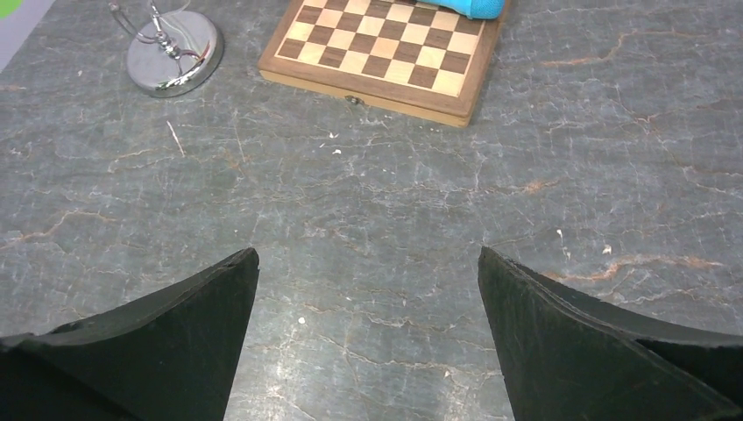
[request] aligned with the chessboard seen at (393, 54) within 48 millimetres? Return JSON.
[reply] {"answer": false}
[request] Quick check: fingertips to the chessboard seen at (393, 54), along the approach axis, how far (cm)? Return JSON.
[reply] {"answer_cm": 37.3}
